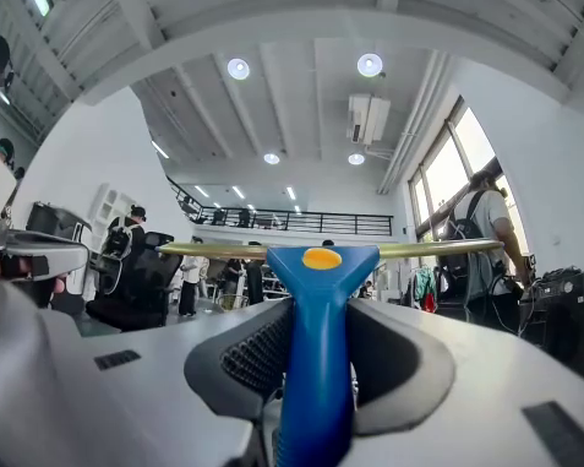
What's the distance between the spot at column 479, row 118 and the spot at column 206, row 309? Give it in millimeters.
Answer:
Somewhere around 7541 mm.
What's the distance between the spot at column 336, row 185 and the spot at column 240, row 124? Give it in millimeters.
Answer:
Somewhere around 4461 mm.
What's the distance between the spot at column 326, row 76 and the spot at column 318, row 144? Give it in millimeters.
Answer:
Somewhere around 2771 mm.
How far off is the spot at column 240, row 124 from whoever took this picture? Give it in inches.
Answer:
249.1 in, roughly.
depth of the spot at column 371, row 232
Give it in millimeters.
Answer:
Estimated at 6410 mm.
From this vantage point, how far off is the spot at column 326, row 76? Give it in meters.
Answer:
I'd say 3.987 m.
